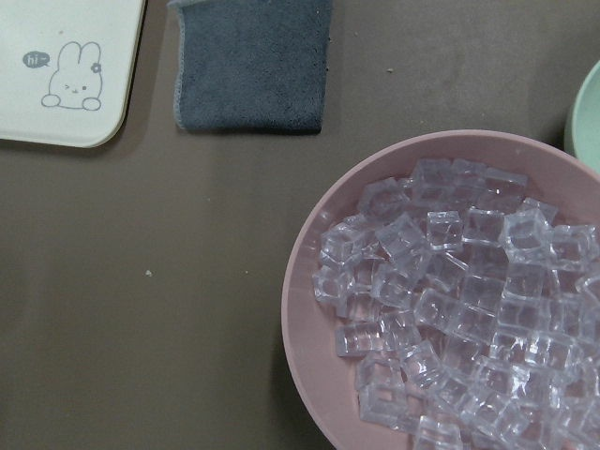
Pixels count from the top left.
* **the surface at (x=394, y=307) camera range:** 28.9 cm.
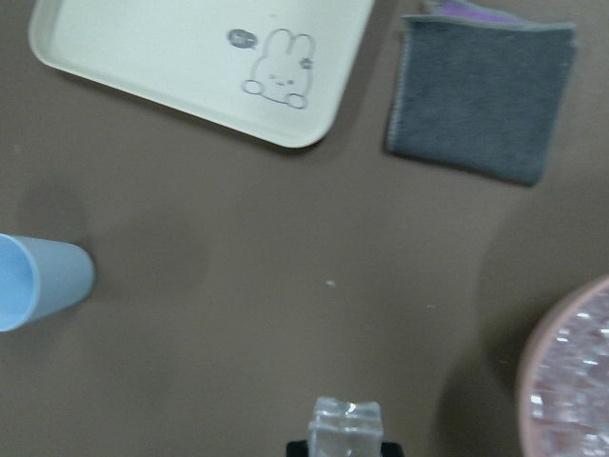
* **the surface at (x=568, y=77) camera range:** 34.4 cm.
